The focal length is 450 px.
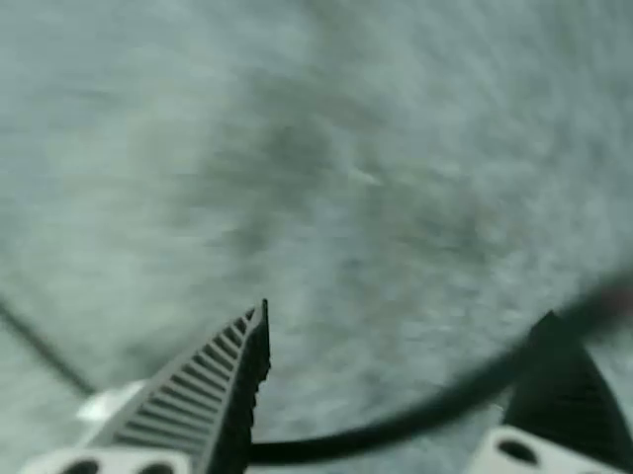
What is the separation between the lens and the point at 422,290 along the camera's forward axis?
164 mm

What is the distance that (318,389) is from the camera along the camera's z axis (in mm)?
170

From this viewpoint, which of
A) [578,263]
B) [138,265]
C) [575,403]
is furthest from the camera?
[138,265]

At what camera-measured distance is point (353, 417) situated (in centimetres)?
16.8

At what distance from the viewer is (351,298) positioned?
0.168 meters

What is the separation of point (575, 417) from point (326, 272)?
3.93 inches

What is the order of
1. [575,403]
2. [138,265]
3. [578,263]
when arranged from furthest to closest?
[138,265] > [578,263] > [575,403]

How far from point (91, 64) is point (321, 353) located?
6.10 inches

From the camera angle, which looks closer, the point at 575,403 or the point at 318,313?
the point at 575,403

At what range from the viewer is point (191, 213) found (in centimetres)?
17.9

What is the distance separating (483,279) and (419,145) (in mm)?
54

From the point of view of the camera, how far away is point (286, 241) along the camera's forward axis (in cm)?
17.2

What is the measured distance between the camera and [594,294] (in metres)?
0.154

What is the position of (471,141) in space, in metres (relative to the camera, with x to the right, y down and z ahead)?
(0.057, -0.035, 0.162)

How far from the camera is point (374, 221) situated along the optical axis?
0.167 metres

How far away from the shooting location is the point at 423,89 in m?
0.166

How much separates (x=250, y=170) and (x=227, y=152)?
0.012 meters

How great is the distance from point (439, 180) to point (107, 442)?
0.132 meters

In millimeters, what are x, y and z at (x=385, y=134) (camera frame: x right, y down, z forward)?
(27, -39, 167)

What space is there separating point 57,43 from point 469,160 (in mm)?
181

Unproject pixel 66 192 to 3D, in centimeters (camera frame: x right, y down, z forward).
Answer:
(-10.5, -2.0, 19.0)

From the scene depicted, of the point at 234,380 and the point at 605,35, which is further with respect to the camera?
the point at 605,35

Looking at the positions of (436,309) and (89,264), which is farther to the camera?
(89,264)
